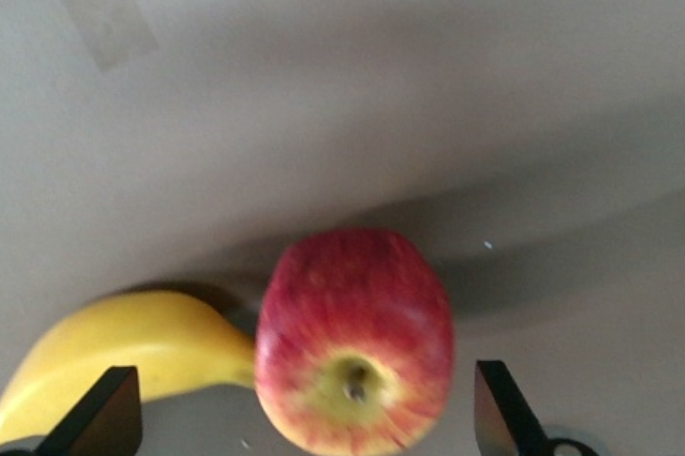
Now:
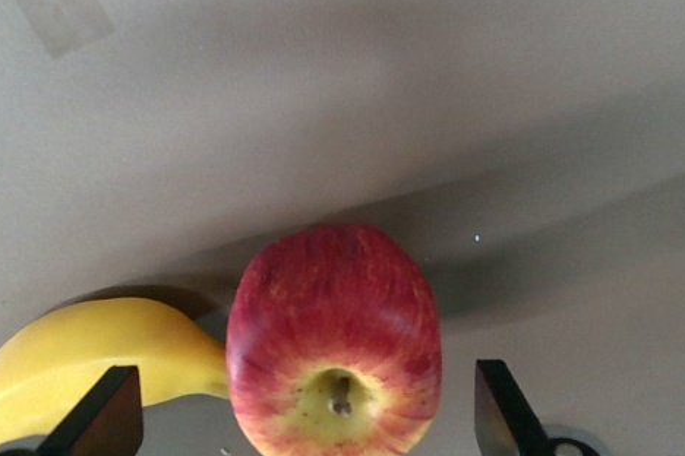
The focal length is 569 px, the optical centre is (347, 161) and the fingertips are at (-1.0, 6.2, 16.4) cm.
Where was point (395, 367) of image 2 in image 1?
[412, 361]
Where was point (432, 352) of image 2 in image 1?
[445, 350]
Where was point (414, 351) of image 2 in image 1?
[429, 345]
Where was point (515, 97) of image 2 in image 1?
[526, 110]
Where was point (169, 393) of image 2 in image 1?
[198, 382]
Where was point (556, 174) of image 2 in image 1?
[564, 184]
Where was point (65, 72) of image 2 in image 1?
[112, 84]
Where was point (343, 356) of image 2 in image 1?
[367, 345]
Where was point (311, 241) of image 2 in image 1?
[345, 240]
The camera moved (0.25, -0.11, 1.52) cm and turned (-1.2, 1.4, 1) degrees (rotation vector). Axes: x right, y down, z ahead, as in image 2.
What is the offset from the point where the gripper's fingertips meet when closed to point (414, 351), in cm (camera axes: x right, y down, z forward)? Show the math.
Same point in image 1: (429, 345)
Lens distortion: small
Corrected for the turn = (429, 345) rotated by (1.2, -1.4, -1) degrees = (417, 330)
Disparity in y = 330 - 351 = -21 px
Pixels from centre = 330 - 161 = 169 px
Depth = (focal length * move down - pixels from centre * move ahead) / disparity = (569 * (-0.11) - 169 * 1.52) / (-21) = (-62.59 - 256.88) / (-21) = -319.47 / (-21) = 15.2 cm
Right of the camera = (x - centre x) * depth / focal length = (414 - 347) * 15.2 / 569 = 1.8 cm
Down from the camera = (y - centre y) * depth / focal length = (351 - 161) * 15.2 / 569 = 5.1 cm
From the fingertips = (right, down, depth) - fingertips = (1.8, 5.1, 15.2) - (-1.0, 6.2, 16.4) = (2.8, -1.1, -1.2) cm
Between the fingers? maybe
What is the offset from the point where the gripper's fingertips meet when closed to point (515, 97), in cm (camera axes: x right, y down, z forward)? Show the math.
Same point in image 1: (526, 110)
Lens distortion: small
Corrected for the turn = (526, 110) rotated by (1.2, -1.4, -1) degrees = (510, 95)
Disparity in x = 510 - 515 = -5 px, too small to triangulate
Depth: about 18.8 cm
Right of the camera = (x - centre x) * depth / focal length = (515 - 347) * 18.8 / 569 = 5.6 cm
Down from the camera = (y - centre y) * depth / focal length = (97 - 161) * 18.8 / 569 = -2.1 cm
From the fingertips = (right, down, depth) - fingertips = (5.6, -2.1, 18.8) - (-1.0, 6.2, 16.4) = (6.6, -8.3, 2.4) cm
Between the fingers? no
